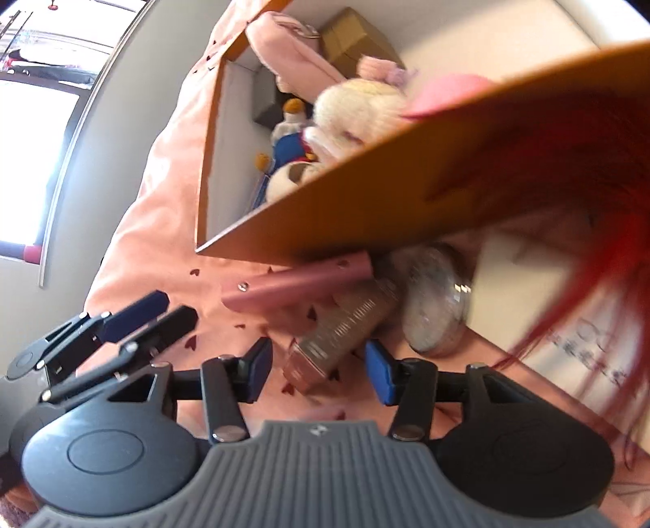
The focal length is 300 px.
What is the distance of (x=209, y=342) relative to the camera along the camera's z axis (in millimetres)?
228

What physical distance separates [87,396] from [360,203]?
0.534 ft

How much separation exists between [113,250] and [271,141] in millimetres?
212

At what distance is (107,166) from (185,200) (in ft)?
4.130

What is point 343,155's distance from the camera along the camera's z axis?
0.161m

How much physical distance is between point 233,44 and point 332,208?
232mm

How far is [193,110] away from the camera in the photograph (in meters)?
0.359

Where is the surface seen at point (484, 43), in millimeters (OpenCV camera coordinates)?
(129, -182, 161)

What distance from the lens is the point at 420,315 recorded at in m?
0.184

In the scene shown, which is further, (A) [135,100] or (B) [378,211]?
(A) [135,100]

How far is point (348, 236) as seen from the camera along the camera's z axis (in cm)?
17.6

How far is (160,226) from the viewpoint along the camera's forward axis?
288mm

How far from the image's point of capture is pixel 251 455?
0.048 meters

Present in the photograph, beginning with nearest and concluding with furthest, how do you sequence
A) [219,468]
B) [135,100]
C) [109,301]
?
[219,468] < [109,301] < [135,100]

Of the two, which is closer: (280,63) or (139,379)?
(139,379)

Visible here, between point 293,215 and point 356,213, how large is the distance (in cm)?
3.0

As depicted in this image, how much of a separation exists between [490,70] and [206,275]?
297 millimetres

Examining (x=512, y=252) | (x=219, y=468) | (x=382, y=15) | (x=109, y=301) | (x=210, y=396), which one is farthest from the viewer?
(x=109, y=301)

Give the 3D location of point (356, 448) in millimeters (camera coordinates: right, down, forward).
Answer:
(7, 33, 51)

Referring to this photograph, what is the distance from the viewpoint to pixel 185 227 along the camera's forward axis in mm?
285

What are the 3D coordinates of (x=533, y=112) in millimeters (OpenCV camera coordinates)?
(64, -48, 65)

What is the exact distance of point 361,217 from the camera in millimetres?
150

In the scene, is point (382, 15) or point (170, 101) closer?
point (382, 15)
